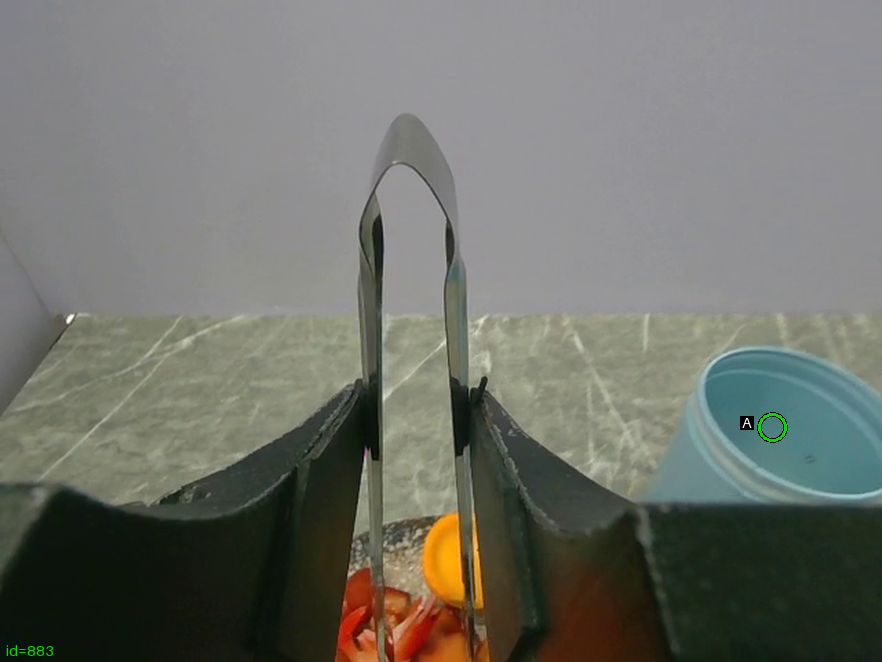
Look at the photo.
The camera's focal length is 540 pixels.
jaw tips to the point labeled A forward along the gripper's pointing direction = 10 centimetres
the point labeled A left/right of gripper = Right
